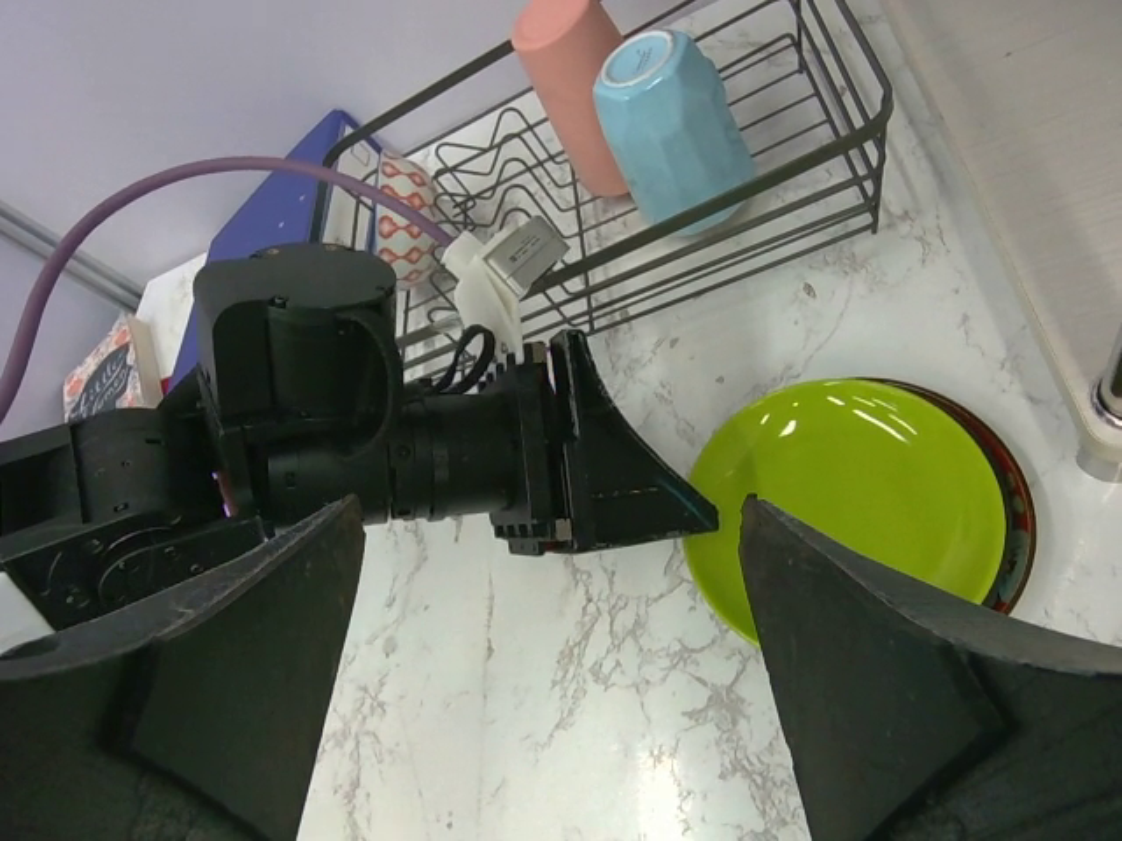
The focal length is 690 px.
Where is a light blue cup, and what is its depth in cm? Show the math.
Position in the image: (668, 123)
Edge pixels: (611, 145), (724, 94)
Span in the image = sqrt((724 - 611)^2 + (145 - 94)^2) = 124 px
Actual span: about 7.5 cm
Distance from the camera = focal length * actual span / span in the image = 690 * 7.5 / 124 = 41.7 cm
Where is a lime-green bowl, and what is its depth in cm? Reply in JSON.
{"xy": [854, 456], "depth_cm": 36.2}
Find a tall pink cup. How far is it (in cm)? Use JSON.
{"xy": [563, 39], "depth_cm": 42.9}
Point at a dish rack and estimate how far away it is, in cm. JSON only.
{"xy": [809, 88], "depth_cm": 50.5}
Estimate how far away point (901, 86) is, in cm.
47.1
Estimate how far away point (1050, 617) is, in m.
0.305
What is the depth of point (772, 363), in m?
0.427
